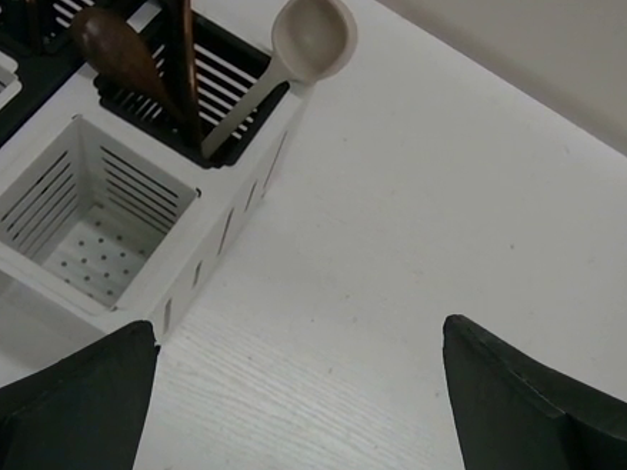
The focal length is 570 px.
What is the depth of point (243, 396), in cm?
38.9
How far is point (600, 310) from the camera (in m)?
0.501
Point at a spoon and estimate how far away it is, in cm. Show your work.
Position in the image: (110, 46)
Endpoints: (78, 13), (184, 119)
Span in the image = √((184 − 78)² + (119 − 13)²) = 150 px
Real span ≈ 8.1 cm
Distance = focal length × real span ÷ span in the image = 570 × 8.1 ÷ 150 = 30.8 cm
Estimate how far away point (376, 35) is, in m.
0.531
